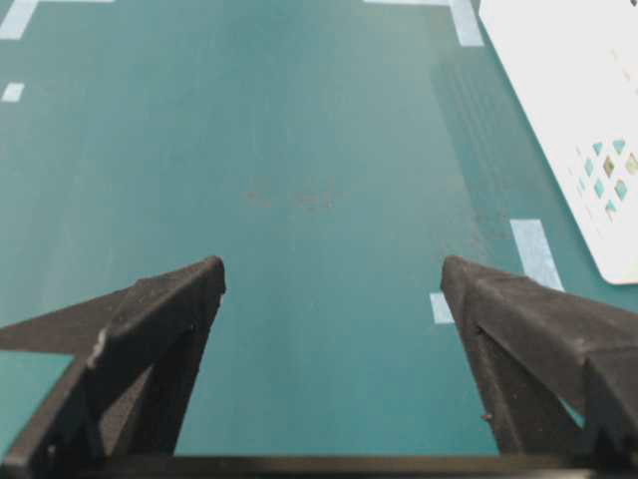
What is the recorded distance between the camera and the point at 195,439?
277mm

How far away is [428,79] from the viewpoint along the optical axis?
45.1cm

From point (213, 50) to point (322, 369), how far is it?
0.861 ft

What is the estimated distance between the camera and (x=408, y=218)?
1.203ft

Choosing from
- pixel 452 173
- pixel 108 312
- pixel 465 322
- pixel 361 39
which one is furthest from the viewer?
pixel 361 39

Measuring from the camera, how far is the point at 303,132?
40.9cm

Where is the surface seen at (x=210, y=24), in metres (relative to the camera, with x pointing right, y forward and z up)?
(-0.077, 0.479, 0.166)

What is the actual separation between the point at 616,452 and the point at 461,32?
1.500 feet

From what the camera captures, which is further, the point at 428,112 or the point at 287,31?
the point at 287,31

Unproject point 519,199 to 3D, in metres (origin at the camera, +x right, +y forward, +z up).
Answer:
(0.120, 0.381, 0.029)

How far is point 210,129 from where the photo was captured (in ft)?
1.331

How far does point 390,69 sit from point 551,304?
371 mm

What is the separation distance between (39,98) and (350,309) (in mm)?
250

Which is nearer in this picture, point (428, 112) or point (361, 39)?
point (428, 112)

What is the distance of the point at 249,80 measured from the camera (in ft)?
1.441

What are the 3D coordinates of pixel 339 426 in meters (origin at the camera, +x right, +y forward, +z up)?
(0.010, 0.285, -0.078)

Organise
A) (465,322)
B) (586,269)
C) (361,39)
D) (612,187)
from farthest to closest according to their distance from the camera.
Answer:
(361,39)
(586,269)
(612,187)
(465,322)

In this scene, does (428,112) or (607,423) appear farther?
(428,112)

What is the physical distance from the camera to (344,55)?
1.521ft

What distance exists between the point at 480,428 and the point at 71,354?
236 mm

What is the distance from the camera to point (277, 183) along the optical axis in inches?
14.92

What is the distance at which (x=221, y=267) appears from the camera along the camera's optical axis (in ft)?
0.513

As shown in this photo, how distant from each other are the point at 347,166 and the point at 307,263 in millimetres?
79
